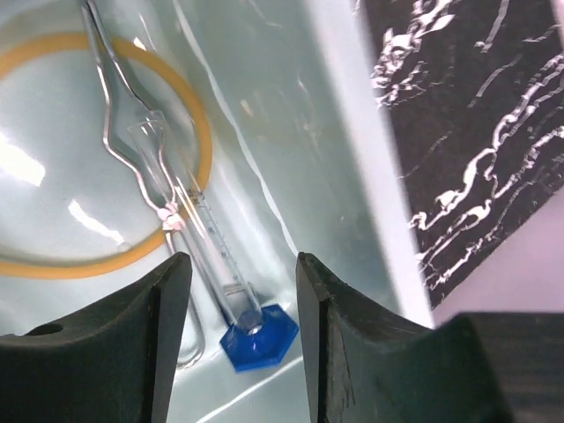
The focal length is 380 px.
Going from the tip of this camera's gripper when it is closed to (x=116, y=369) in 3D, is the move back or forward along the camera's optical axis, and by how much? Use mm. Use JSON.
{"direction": "back", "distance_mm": 78}

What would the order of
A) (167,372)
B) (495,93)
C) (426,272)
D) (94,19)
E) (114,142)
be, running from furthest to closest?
(426,272), (495,93), (114,142), (94,19), (167,372)

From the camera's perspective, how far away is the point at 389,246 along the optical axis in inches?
4.54

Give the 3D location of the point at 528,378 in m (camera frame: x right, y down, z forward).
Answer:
(0.020, 0.014, 0.032)

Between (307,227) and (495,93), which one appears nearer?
(307,227)

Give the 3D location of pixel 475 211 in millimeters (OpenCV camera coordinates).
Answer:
(173, 0, 351)

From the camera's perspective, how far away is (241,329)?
26.1cm

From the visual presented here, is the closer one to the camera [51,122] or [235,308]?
[51,122]

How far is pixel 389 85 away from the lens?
0.26 metres

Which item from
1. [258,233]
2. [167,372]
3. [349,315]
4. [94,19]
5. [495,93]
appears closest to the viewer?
[349,315]

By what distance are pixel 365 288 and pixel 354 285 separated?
0.01 metres

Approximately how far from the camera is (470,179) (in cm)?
33.0

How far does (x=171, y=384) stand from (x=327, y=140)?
88 mm

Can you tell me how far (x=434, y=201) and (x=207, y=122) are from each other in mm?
204

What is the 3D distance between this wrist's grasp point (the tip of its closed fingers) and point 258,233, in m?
0.12

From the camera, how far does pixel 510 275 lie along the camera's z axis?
1.304 ft

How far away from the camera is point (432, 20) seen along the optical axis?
25.5 centimetres

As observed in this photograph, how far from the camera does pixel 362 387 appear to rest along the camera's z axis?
0.198 ft

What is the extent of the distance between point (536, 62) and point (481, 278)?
206 millimetres

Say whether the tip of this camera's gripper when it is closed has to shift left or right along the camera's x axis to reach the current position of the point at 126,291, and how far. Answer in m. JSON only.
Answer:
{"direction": "left", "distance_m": 0.025}

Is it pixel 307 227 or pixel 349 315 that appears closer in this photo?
pixel 349 315

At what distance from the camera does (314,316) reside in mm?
102

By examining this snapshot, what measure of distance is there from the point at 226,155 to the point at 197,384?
0.555 feet

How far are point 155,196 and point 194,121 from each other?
51 millimetres

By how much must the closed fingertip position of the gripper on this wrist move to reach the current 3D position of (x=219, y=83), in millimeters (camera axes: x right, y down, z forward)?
(-12, -77, 24)

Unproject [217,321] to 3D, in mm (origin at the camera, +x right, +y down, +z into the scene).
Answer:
(-48, 80, 275)

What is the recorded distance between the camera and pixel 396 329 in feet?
0.24
